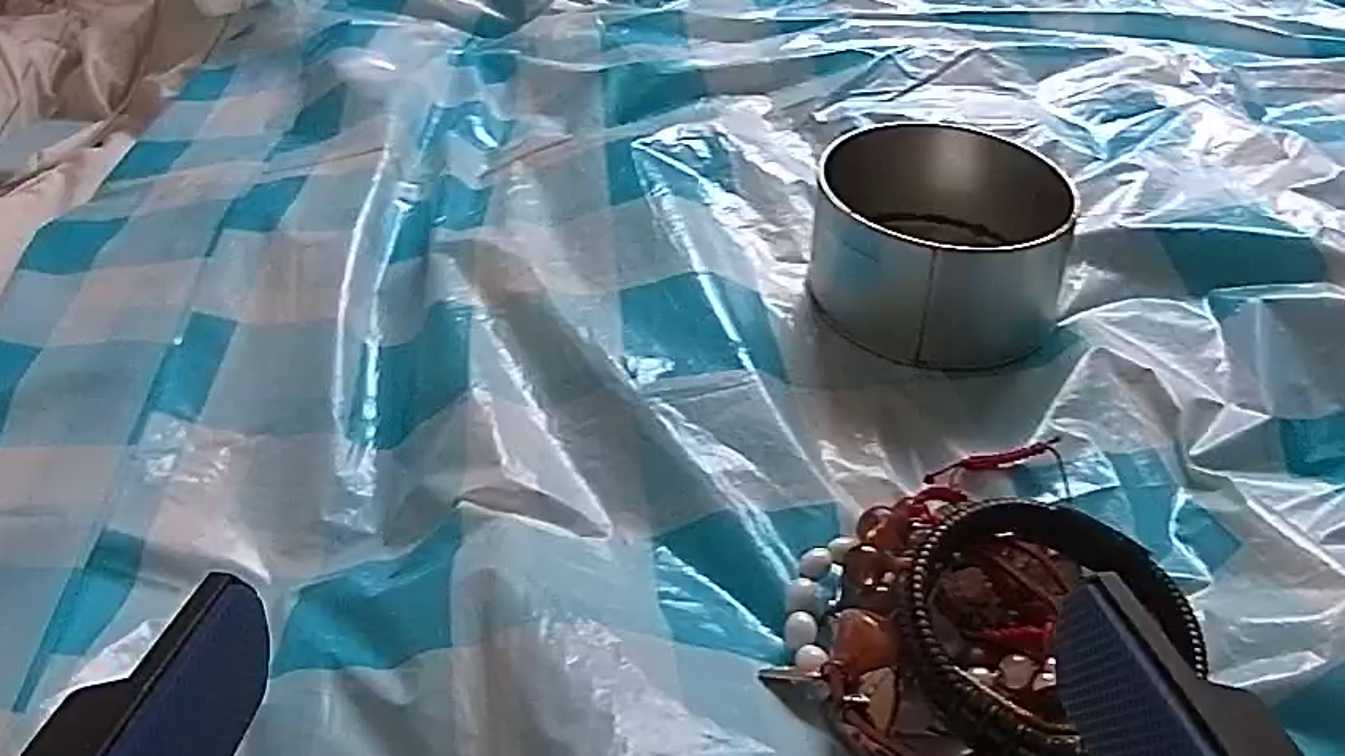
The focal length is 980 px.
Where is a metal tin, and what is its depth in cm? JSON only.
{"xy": [993, 212], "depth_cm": 38.4}
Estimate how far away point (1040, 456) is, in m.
0.284
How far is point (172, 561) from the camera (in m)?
0.271
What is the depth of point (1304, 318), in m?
0.304
